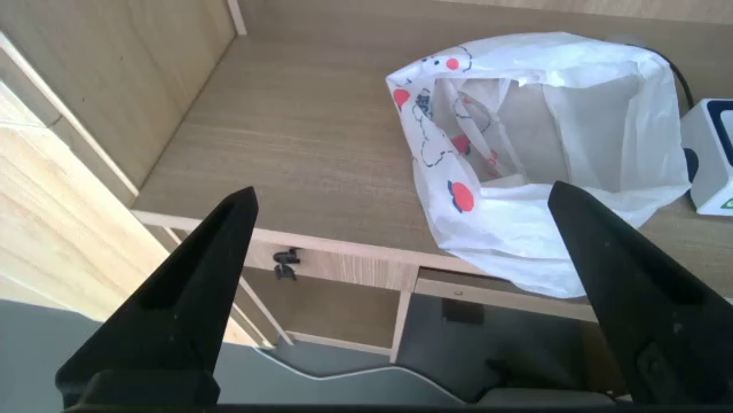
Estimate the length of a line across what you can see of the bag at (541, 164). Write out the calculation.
Actual size ~ 27.3 cm
Edge pixels: (419, 198), (681, 126)
Size in the image = sqrt((681 - 419)**2 + (198 - 126)**2) = 272 px
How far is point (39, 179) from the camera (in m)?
0.398
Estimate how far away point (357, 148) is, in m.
0.457
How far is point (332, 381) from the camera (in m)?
0.982
